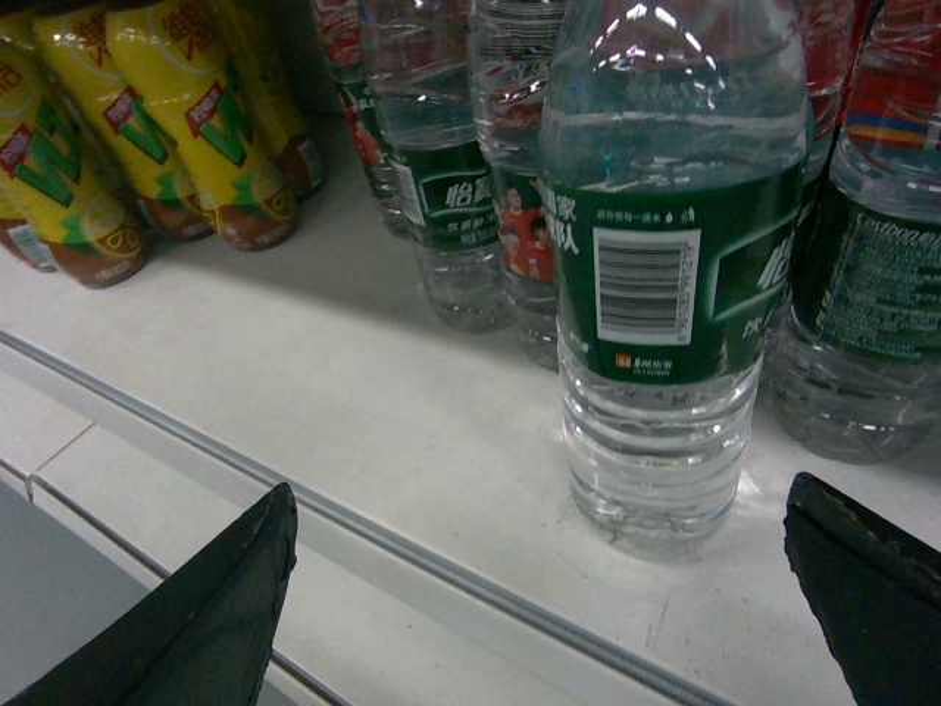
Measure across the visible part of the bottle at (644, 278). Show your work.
Real size: about 5.2 cm
Opposite edges: (557, 278), (784, 278)
Size in the image = 784 - 557 = 227 px
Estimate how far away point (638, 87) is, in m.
0.11
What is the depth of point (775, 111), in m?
0.11
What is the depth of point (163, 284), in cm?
44.4
